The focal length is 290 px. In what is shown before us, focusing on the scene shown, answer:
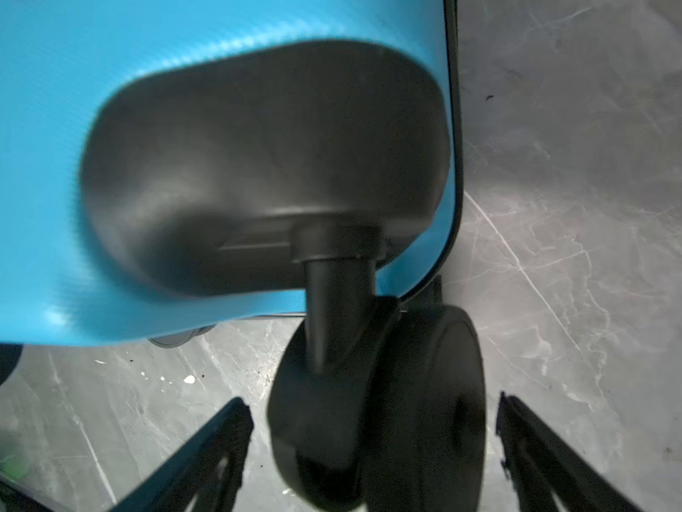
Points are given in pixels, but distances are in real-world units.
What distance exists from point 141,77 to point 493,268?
24.6 centimetres

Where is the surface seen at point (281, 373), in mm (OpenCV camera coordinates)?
(-15, 28, 76)

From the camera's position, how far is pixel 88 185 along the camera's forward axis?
6.8 cm

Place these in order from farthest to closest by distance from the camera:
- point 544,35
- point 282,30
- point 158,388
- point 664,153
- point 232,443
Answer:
point 158,388, point 544,35, point 664,153, point 232,443, point 282,30

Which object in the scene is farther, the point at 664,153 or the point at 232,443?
the point at 664,153

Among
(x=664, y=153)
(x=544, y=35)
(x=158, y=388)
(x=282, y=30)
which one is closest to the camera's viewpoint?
(x=282, y=30)

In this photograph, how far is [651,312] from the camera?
0.645ft

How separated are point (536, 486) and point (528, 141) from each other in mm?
235

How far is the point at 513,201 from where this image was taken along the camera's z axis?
0.748ft

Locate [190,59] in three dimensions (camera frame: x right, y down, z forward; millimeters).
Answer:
(-30, -38, 61)

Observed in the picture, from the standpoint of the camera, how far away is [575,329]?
214 millimetres

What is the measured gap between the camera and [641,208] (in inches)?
7.80

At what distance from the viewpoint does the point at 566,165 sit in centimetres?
21.5

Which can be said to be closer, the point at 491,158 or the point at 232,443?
the point at 232,443

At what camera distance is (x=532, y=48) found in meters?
0.222

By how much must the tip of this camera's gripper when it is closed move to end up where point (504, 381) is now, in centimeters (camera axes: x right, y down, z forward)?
(12.9, 5.1, 13.6)

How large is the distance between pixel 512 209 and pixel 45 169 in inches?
10.40

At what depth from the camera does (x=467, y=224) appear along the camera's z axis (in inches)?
9.46

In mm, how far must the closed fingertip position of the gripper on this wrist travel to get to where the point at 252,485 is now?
292

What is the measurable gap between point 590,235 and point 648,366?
0.101 meters

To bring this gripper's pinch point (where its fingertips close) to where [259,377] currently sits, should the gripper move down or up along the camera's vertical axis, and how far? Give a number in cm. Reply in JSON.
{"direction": "down", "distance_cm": 6.8}

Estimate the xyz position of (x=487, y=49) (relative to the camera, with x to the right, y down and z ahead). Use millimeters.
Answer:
(127, -168, 233)

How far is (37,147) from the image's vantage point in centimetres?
7.1

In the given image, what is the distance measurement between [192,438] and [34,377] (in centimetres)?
50.2

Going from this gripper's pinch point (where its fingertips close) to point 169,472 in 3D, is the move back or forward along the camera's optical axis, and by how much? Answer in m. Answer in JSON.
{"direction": "back", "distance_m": 0.028}

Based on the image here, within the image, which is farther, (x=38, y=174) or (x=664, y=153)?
(x=664, y=153)

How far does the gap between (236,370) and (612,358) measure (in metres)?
0.339
